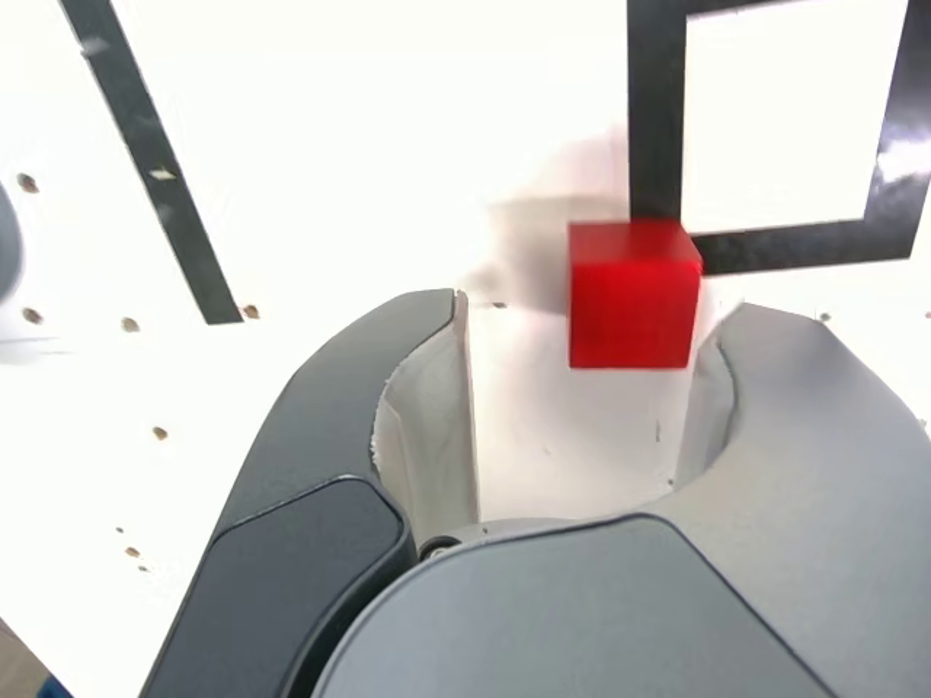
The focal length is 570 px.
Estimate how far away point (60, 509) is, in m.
0.352
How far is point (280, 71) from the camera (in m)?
0.199
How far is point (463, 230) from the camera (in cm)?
22.0
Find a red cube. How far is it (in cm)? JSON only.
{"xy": [634, 272], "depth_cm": 17.6}
